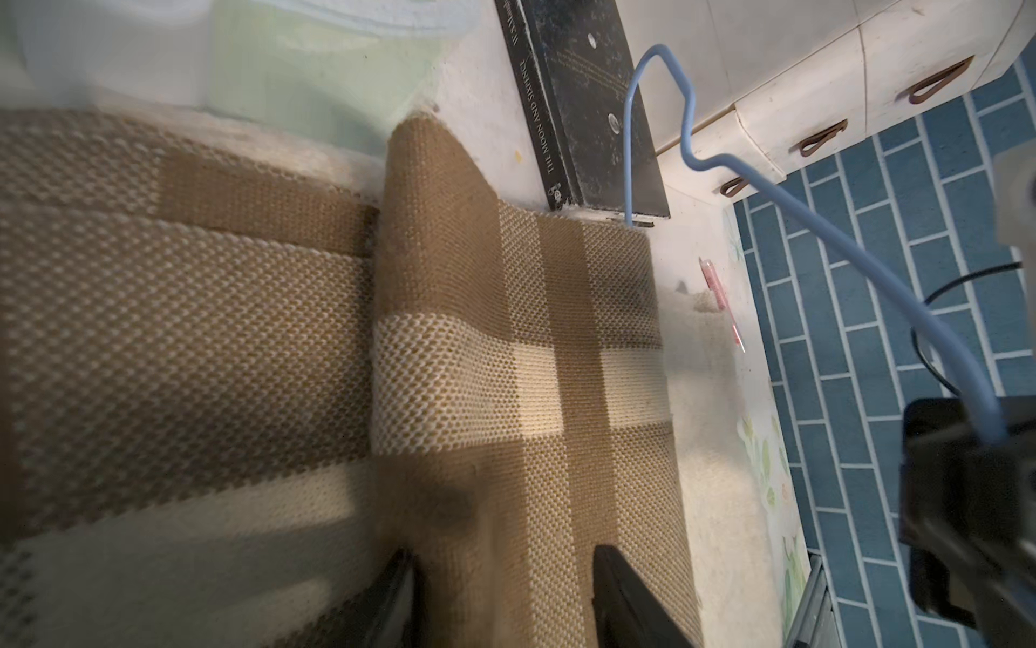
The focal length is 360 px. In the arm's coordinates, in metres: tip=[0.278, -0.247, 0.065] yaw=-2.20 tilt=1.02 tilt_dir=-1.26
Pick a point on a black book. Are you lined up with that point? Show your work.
Black book: pixel (566, 36)
Going straight down, the gripper lands at: (478, 546)
Offset right in the image: about 0.074 m
Offset up in the image: about 0.268 m
Image right, in the arm's axes = (cos(yaw), sin(yaw)) = (cos(-2.20), sin(-2.20)) = (-0.589, -0.808)
Image up, in the arm's axes = (-sin(yaw), cos(yaw)) = (0.808, -0.589)
Move = offset right * image right + offset up * image up = 0.074 * (-0.589, -0.808) + 0.268 * (0.808, -0.589) = (0.173, -0.218) m
Target = tip + move = (0.278, -0.247) + (0.173, -0.218) = (0.451, -0.465) m
Distance to move = sqrt(0.173^2 + (-0.218)^2) = 0.278 m
Lined up (within 0.02 m)? 0.278 >= 0.02, so no
